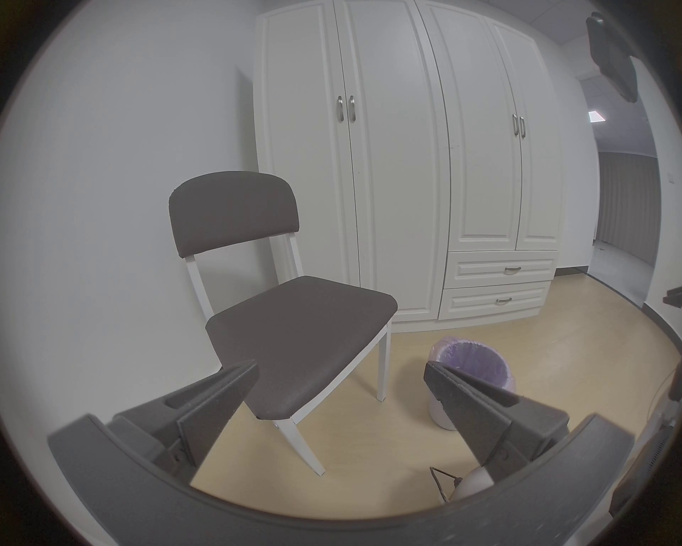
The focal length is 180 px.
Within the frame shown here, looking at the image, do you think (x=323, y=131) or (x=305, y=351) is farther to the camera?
(x=323, y=131)

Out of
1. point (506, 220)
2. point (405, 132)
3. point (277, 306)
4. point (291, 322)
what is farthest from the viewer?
point (506, 220)

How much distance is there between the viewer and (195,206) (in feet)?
1.196

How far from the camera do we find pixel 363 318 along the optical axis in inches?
15.01

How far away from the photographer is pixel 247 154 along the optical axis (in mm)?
886

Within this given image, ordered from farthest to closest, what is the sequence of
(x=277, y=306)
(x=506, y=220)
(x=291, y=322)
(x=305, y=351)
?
1. (x=506, y=220)
2. (x=277, y=306)
3. (x=291, y=322)
4. (x=305, y=351)

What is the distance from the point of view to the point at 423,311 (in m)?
0.874

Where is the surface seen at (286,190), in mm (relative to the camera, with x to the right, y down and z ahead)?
(-182, -275, 564)

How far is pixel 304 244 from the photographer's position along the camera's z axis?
0.795 m

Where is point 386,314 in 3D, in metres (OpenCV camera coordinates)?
(0.101, 0.090, 0.399)

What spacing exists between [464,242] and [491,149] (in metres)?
0.440

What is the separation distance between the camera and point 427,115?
1.783 ft

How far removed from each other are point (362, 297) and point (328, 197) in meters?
0.452

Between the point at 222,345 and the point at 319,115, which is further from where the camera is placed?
the point at 319,115

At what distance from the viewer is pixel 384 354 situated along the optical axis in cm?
50.0

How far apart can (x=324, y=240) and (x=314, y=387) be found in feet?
2.046

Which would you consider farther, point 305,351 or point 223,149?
point 223,149

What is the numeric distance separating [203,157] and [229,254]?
18.32 inches

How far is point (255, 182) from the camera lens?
0.482 m

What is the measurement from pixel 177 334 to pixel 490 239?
1.331 meters

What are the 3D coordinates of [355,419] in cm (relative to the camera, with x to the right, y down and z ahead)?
(4.8, 50.5, 53.5)

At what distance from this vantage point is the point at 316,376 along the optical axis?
25.3 cm

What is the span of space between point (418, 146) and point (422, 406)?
3.214 feet
